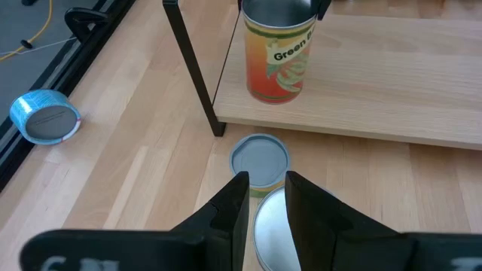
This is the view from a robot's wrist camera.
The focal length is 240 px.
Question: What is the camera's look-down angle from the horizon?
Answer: About 59 deg.

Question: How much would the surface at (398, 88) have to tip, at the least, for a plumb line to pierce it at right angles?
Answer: About 1 deg.

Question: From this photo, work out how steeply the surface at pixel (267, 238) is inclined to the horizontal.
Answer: About 4 deg.

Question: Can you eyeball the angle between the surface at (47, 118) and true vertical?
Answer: About 4 deg.

